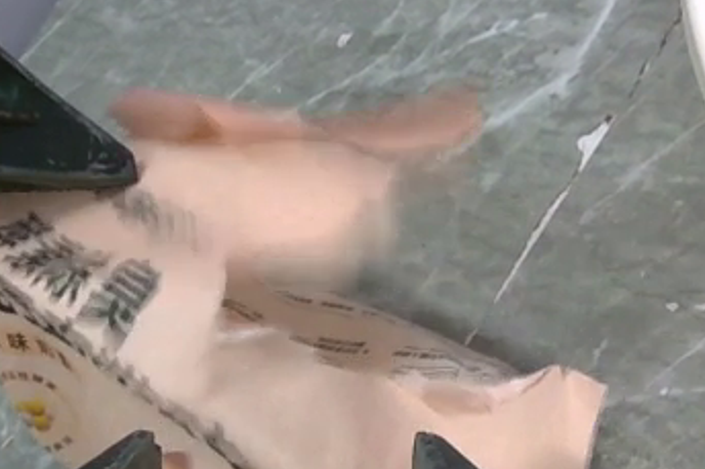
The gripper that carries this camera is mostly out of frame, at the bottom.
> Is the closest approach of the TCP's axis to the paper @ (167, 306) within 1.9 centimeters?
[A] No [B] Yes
[A]
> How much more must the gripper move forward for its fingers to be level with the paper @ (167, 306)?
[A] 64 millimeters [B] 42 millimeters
[A]
